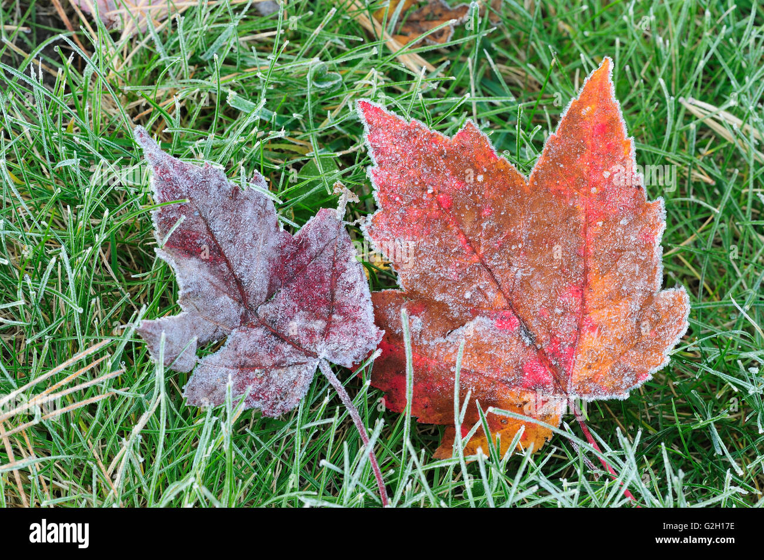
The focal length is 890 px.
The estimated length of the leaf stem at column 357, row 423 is 0.04 meters.
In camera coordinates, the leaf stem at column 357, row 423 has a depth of 0.23 meters.
